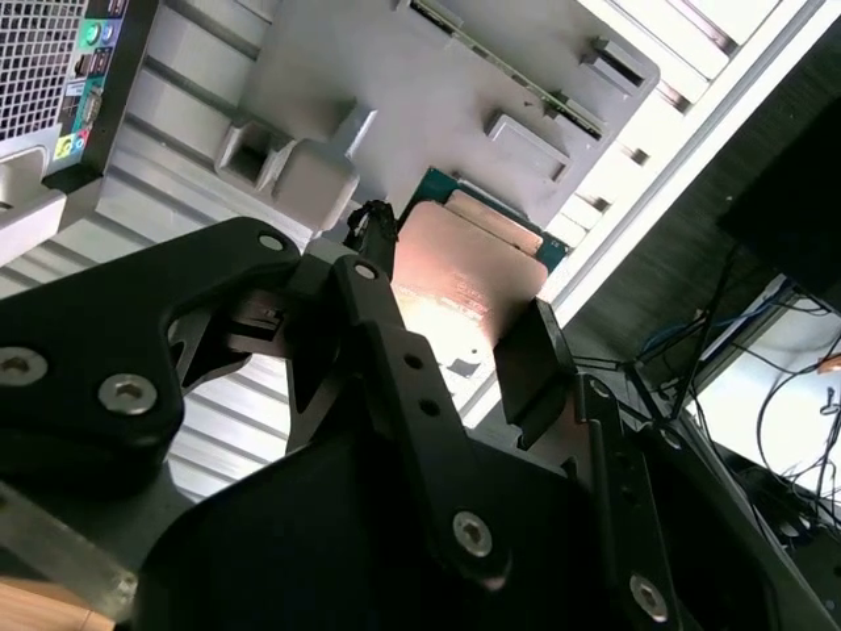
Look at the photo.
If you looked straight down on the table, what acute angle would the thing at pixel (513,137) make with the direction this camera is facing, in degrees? 58
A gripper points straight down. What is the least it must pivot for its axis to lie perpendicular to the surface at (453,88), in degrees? 1
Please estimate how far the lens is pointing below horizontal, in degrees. 60
